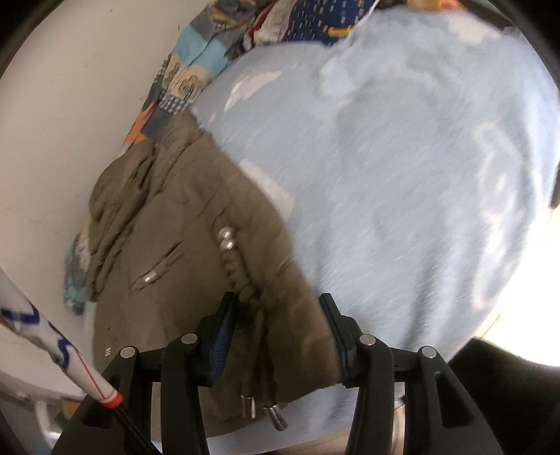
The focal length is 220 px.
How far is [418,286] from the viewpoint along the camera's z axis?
98mm

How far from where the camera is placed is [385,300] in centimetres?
10.8

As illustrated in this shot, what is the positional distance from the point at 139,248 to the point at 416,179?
1.016 feet

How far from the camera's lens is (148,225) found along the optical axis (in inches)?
9.86

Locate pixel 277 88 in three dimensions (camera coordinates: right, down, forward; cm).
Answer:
(0.2, -22.6, 25.8)

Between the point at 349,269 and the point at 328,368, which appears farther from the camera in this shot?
the point at 349,269

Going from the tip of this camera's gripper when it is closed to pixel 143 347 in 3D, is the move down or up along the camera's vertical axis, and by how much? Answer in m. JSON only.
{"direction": "down", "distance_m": 0.073}

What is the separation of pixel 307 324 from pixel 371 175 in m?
0.106

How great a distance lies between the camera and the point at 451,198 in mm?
97

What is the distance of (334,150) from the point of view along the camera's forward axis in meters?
0.153

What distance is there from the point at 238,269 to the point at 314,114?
165mm

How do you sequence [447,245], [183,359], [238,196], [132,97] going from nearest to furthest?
[183,359] → [447,245] → [238,196] → [132,97]

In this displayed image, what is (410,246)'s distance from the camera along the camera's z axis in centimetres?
10.7

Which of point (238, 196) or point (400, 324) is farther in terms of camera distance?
point (238, 196)

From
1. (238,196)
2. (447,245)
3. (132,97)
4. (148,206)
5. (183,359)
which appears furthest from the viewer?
(132,97)

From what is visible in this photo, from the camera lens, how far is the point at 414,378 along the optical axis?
53 millimetres

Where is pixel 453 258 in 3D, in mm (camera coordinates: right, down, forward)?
(99, 9, 90)

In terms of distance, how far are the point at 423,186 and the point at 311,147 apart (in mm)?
97

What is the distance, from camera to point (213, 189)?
16.9 centimetres

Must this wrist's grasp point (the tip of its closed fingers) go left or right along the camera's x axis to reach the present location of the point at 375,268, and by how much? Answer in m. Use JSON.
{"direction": "right", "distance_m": 0.057}

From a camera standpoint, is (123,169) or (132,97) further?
(132,97)

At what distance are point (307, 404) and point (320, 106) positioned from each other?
0.253 m

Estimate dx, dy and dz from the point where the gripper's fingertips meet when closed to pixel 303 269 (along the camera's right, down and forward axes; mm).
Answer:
(17, -19, 10)

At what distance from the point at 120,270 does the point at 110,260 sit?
0.081m

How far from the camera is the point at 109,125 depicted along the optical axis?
2.562 ft

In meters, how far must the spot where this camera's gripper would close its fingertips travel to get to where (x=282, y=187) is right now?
0.092

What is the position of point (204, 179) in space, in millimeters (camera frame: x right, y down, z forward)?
(-66, -57, 184)
